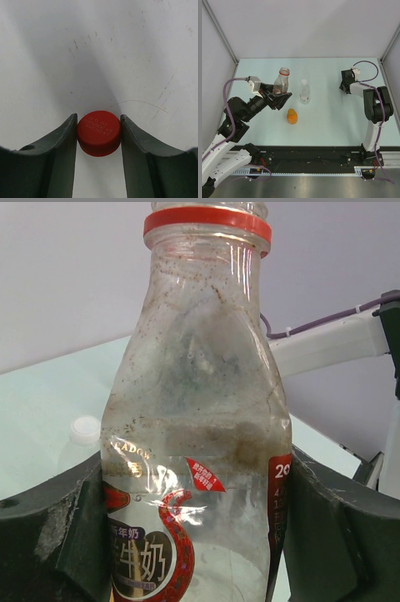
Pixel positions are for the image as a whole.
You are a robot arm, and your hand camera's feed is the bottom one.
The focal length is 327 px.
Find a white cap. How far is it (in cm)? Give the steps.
Pixel: (86, 429)
Edge pixels: (86, 415), (86, 444)
Size in pixels = 444 − 415 = 29 px
Physical size ≈ 3.2 cm
Depth = focal length × physical size ÷ size in pixels = 327 × 3.2 ÷ 29 = 36.1 cm
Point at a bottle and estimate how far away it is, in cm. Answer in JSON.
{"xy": [194, 410], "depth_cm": 9.8}
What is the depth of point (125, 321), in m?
0.918
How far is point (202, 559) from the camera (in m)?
0.099
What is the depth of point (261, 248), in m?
0.109
